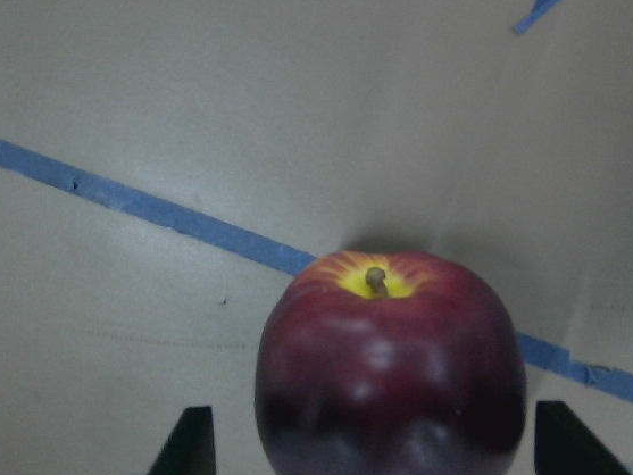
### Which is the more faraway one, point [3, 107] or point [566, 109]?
Point [3, 107].

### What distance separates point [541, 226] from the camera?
17.7 cm.

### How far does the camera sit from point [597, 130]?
16.8 cm.

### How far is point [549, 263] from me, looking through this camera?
17.9 cm.

